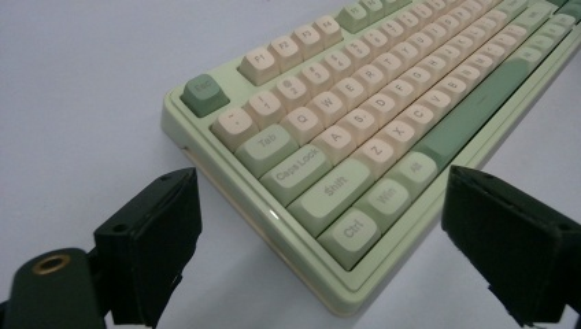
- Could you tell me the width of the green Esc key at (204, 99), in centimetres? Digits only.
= 1.8
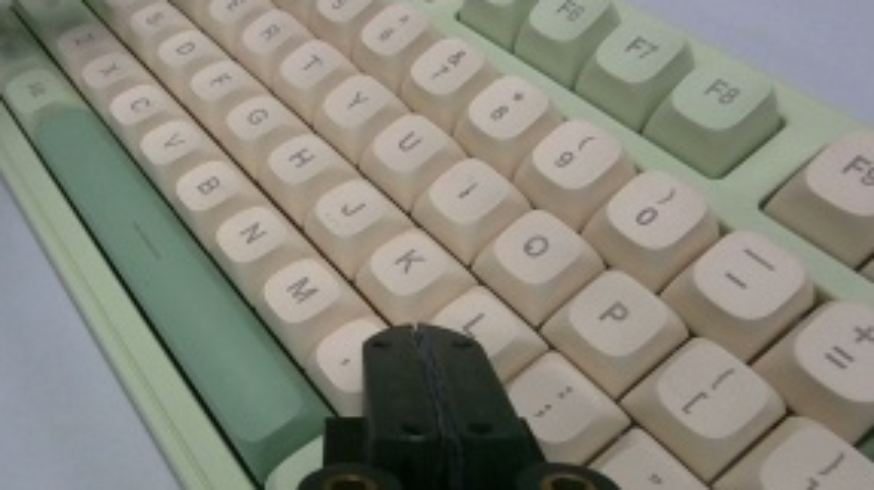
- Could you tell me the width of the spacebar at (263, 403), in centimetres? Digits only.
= 1.7
